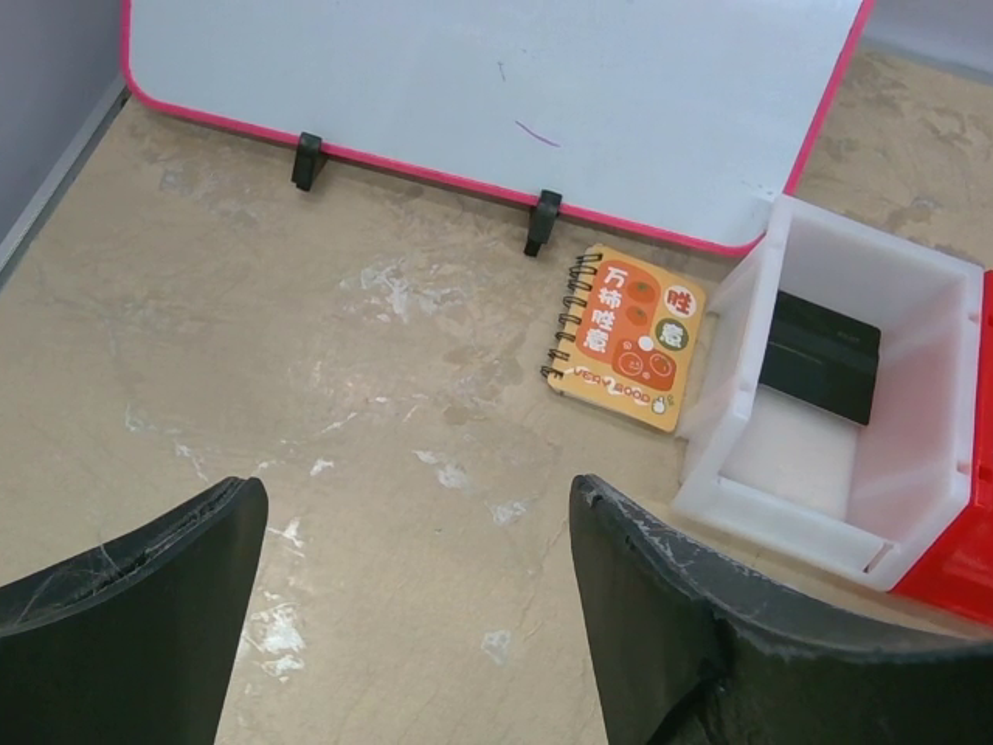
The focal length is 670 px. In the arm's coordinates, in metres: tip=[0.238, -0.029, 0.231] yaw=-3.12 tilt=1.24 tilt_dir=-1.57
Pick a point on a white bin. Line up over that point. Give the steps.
White bin: pixel (843, 492)
Where the gripper would land: (398, 594)
Error right in the picture: about 0.259 m
Error up in the picture: about 0.059 m
Picture right, in the arm's axes = (cos(yaw), sin(yaw)) = (cos(-3.12), sin(-3.12)) = (-1.000, -0.022)
Picture up, in the arm's axes = (-sin(yaw), cos(yaw)) = (0.022, -1.000)
Move = error right * picture right + error up * picture up = 0.259 * (-1.000, -0.022) + 0.059 * (0.022, -1.000) = (-0.258, -0.065) m
Goal = tip + move = (0.238, -0.029) + (-0.258, -0.065) = (-0.020, -0.094) m
Length of the move = sqrt((-0.258)^2 + (-0.065)^2) = 0.266 m
Lined up to begin with (within 0.02 m)? 0.266 >= 0.02, so no
